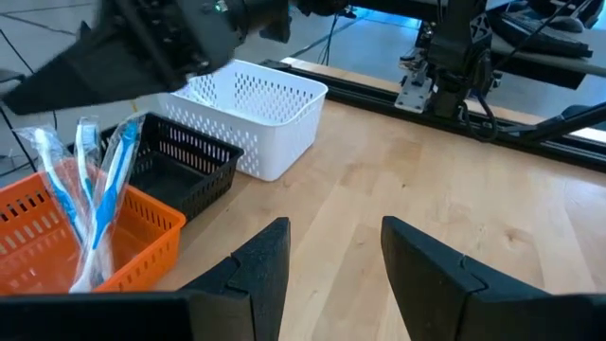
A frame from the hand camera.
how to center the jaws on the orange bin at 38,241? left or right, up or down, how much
left by 258 mm, down by 99 mm

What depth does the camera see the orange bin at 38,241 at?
about 280 mm

